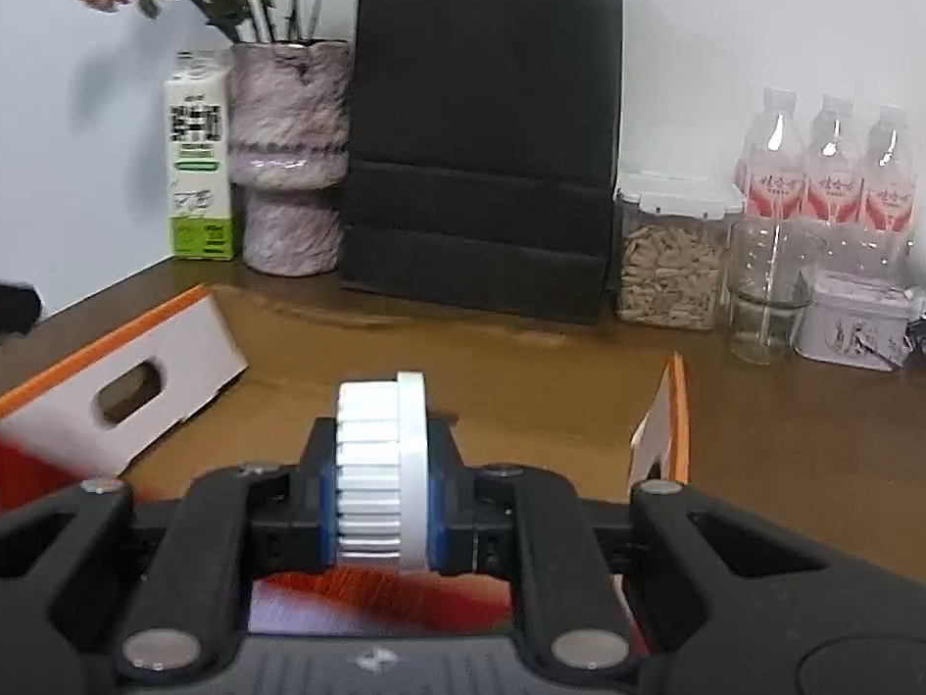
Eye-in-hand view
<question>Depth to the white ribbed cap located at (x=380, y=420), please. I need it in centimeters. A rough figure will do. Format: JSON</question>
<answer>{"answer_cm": 11}</answer>
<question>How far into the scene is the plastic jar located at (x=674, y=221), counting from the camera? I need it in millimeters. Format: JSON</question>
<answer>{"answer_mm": 607}</answer>
